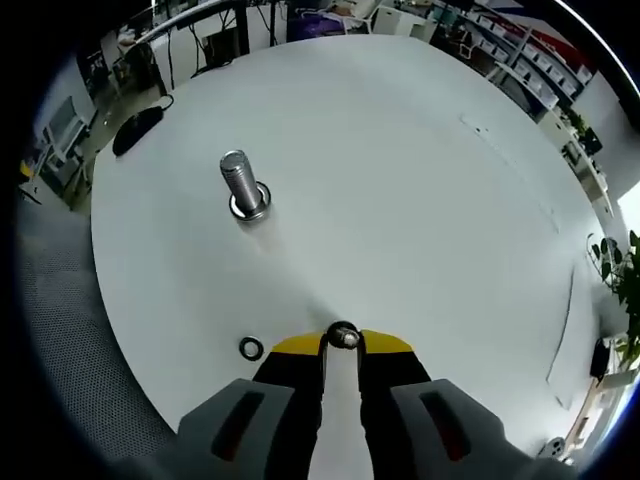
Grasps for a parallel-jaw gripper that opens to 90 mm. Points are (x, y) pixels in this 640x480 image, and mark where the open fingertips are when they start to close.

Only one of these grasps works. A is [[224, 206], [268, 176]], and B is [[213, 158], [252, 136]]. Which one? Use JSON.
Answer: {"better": "A", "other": "misses"}

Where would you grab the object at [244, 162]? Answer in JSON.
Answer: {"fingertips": [[218, 200], [269, 175]]}

